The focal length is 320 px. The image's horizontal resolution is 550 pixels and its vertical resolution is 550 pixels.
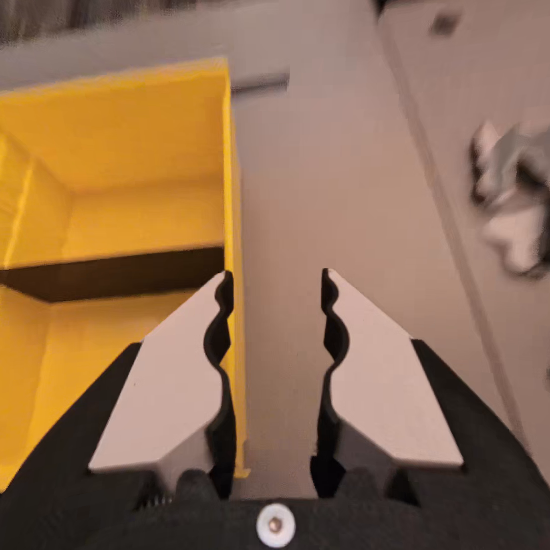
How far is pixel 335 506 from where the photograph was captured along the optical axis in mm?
49

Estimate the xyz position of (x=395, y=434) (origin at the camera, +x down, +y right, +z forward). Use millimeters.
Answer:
(34, 25, 65)

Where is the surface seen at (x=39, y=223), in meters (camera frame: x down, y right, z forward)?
(-0.045, -0.219, 0.310)

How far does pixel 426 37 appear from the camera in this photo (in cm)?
45.0

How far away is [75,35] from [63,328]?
0.433m

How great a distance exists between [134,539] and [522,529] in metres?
0.062

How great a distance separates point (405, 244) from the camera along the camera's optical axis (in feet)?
0.992

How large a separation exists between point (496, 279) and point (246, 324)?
0.241 m

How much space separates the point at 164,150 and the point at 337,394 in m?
0.311

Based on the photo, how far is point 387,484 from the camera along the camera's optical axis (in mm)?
61

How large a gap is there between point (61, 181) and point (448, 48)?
1.613 ft

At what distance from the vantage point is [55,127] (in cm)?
29.5

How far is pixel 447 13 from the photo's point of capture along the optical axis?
46.6 centimetres

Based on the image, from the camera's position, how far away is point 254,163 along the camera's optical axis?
0.360 m

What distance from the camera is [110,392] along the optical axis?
0.076 meters

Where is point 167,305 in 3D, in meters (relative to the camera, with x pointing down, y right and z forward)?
(0.031, -0.099, 0.298)

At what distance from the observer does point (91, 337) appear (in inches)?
11.61

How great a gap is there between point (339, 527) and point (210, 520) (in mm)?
20
